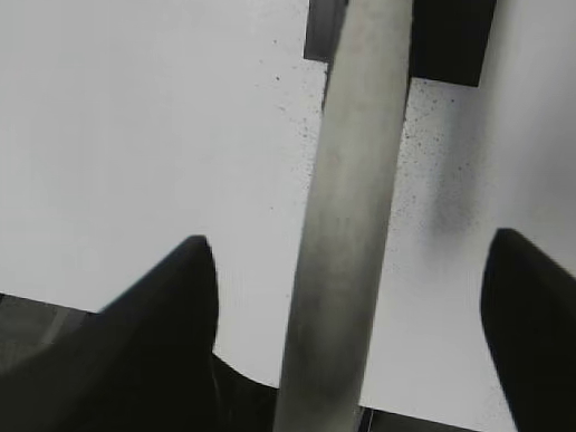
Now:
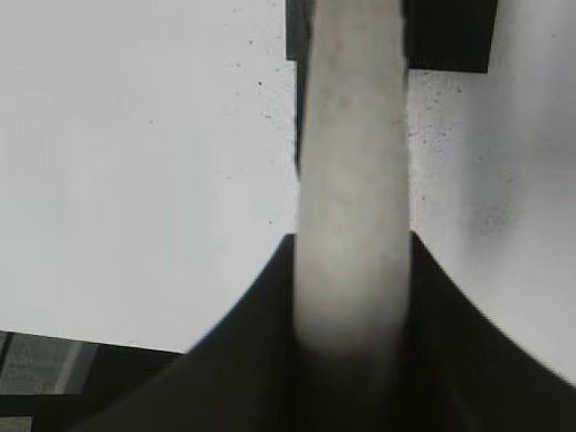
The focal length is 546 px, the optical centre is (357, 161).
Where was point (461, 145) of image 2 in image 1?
[451, 150]
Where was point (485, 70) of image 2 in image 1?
[476, 84]
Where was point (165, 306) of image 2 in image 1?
hidden
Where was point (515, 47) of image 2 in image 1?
[504, 66]
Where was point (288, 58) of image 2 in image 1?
[305, 57]
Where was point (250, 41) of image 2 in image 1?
[274, 41]
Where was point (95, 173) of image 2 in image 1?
[117, 149]
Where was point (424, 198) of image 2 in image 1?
[414, 196]
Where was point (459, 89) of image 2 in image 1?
[453, 99]
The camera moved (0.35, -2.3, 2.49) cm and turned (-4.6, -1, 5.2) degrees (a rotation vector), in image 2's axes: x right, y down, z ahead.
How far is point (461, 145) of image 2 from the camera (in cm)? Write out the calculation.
Match in image 1: (451, 150)
Lens distortion: small
Without the rotation = (451, 150) rotated by (4.6, 1, -5.2) degrees = (458, 97)
Parallax in y = 97 - 145 = -48 px
Pixels from centre = 97 - 161 = -64 px
Depth = (focal length * move down - pixels from centre * move ahead) / parallax = (546 * (-2.3) - (-64) * 2.49) / (-48) = (-1255.8 - (-159.36)) / (-48) = -1096.44 / (-48) = 22.8 cm
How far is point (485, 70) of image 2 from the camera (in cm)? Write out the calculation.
Match in image 1: (476, 84)
Lens distortion: small
Without the rotation = (476, 84) rotated by (4.6, 1, -5.2) degrees = (478, 27)
Parallax in y = 27 - 70 = -43 px
Pixels from centre = 27 - 161 = -134 px
Depth = (focal length * move down - pixels from centre * move ahead) / parallax = (546 * (-2.3) - (-134) * 2.49) / (-43) = (-1255.8 - (-333.66)) / (-43) = -922.14 / (-43) = 21.4 cm
